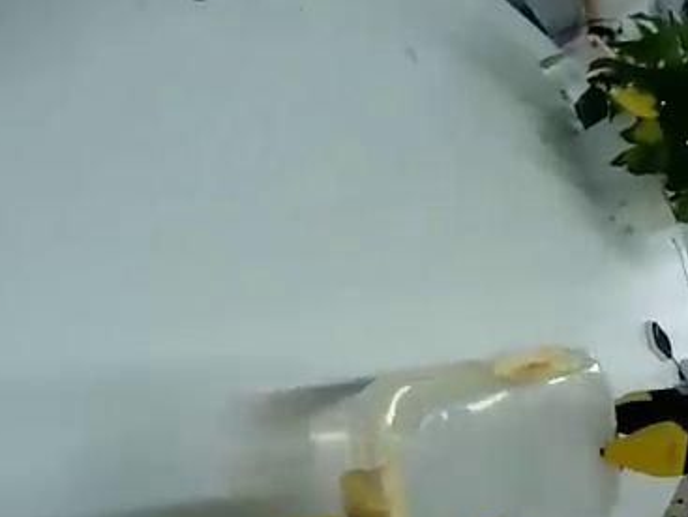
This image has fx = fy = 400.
How far is it from point x=319, y=324 over to point x=240, y=150 (centimetres)? ~10.5cm
Find the depth of point x=402, y=55. In centimetres, please. Estimated at 34.8cm.
i need the depth for point x=240, y=150
In centimetres, please. Roughly 21.0cm.
Need the closer of point x=231, y=70 and point x=227, y=263 to the camera. Point x=227, y=263 is the nearer one.
Determine whether point x=255, y=25 is located at a distance greater than 10cm from the camera. Yes.
Guess how far point x=319, y=324 is from the lens. In centimetres, please. Approximately 19.4cm.
please estimate depth for point x=550, y=90
In centimetres, please. It's 62.4cm away.
